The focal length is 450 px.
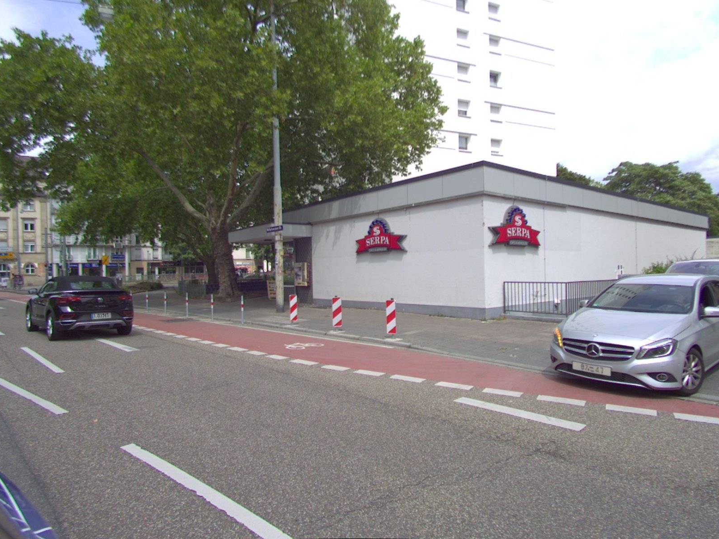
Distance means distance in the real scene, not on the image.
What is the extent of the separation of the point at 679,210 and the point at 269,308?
21417mm

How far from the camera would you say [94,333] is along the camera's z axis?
10.7 meters

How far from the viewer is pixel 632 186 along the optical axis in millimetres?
61299

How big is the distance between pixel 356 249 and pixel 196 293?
1550 cm

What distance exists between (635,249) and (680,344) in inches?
646

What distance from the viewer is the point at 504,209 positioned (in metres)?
13.3

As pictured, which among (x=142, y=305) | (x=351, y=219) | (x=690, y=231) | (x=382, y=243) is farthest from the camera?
(x=690, y=231)

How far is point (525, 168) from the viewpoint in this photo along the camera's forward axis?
13952 mm

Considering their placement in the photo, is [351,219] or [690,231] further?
[690,231]

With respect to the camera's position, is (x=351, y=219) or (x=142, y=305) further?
(x=351, y=219)

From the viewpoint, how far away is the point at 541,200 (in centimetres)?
1475

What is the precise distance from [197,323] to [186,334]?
2430 mm

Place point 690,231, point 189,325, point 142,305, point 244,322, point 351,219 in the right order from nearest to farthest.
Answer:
1. point 142,305
2. point 189,325
3. point 244,322
4. point 351,219
5. point 690,231

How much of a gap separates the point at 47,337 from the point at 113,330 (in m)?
1.68

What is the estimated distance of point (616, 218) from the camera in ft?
60.7

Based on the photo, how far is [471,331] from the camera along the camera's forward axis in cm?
1063

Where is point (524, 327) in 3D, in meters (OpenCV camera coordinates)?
(4.04, 1.37, 10.97)

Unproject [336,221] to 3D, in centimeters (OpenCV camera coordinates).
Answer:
(-92, -192, 1828)

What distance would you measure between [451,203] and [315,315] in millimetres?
5594

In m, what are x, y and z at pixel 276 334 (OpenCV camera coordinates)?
(-2.02, 1.54, 10.98)

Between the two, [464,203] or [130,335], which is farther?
[464,203]

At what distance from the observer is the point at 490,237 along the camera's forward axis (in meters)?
12.9

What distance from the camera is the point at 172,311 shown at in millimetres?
18287
